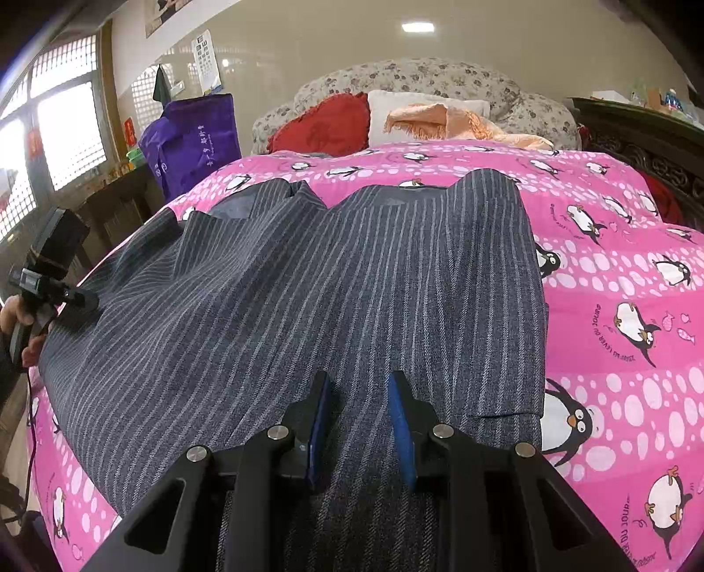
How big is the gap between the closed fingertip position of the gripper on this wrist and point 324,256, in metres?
0.097

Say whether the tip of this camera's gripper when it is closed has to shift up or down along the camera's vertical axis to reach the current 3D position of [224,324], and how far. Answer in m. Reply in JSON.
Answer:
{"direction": "up", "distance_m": 0.027}

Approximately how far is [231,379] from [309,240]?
0.126 meters

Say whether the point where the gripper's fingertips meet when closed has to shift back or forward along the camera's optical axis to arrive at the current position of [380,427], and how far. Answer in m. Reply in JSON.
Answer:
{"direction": "back", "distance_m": 0.030}

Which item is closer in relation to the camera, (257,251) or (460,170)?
(257,251)

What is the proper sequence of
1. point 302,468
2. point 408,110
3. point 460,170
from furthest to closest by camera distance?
point 408,110 > point 460,170 > point 302,468

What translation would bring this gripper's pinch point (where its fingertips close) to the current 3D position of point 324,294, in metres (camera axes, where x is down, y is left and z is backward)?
(-0.045, 0.019, -0.033)

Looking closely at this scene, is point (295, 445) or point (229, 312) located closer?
point (295, 445)

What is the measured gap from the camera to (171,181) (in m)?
0.602

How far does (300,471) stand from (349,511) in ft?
0.093

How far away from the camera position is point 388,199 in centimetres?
23.7

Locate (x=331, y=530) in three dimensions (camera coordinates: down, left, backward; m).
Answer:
(0.071, 0.007, -0.065)

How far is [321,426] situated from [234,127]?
0.864 metres

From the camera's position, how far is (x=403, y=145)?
421 mm

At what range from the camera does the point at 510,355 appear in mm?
107

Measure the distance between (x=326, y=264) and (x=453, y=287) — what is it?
0.087 meters

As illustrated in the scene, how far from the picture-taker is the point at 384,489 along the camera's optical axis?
79 millimetres

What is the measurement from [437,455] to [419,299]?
0.090 meters

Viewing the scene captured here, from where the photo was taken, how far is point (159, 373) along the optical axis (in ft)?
0.382

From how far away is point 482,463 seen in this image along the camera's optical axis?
62 mm

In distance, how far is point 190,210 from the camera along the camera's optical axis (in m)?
0.397

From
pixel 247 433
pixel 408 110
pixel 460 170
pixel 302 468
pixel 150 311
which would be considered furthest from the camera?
pixel 408 110

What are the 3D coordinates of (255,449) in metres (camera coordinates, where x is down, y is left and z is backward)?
(0.040, 0.028, -0.066)

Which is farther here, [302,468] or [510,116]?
[510,116]

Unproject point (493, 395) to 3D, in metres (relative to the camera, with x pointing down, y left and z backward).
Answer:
(0.036, -0.058, -0.098)

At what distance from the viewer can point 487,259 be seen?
148 millimetres

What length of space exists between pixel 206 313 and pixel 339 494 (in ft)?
0.401
